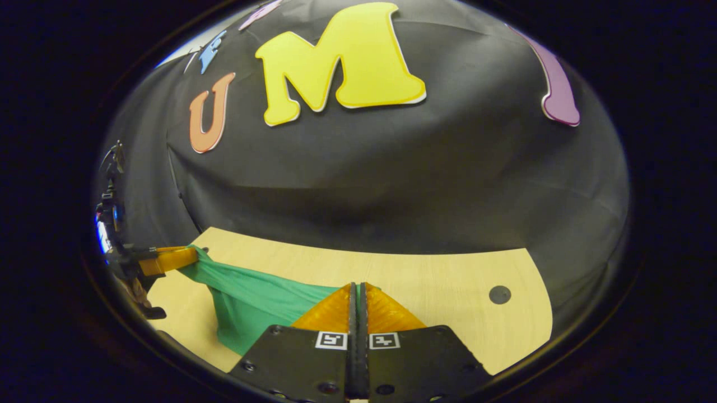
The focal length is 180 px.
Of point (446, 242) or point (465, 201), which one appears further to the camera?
point (446, 242)

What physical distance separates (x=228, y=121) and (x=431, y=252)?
26.08 inches

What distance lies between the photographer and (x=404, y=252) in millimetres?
416

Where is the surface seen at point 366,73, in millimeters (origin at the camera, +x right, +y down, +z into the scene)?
(11, -239, 209)

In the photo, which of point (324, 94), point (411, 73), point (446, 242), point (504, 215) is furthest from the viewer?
point (446, 242)

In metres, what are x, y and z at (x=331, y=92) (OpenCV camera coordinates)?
(-0.049, -0.222, 0.248)

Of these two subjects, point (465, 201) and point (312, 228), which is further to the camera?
point (312, 228)

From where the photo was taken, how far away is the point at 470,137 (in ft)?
0.747

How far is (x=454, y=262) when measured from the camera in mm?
336

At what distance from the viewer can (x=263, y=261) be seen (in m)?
0.391

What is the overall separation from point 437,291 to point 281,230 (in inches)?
17.93

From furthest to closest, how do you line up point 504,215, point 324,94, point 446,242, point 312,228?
point 312,228
point 446,242
point 504,215
point 324,94

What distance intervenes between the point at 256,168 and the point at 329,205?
220mm

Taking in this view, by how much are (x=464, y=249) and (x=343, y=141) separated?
0.377 meters

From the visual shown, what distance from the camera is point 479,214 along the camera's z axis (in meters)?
0.304

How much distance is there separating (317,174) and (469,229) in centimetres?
34.8

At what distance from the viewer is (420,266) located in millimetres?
345

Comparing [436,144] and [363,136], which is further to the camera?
[363,136]

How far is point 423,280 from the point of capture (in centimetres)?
31.1

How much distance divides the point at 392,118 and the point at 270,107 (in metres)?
0.259

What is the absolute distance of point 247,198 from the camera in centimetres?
46.4

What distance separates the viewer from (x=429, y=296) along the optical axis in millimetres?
274

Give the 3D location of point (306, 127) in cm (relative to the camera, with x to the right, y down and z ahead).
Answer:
(-10.2, -16.9, 30.1)
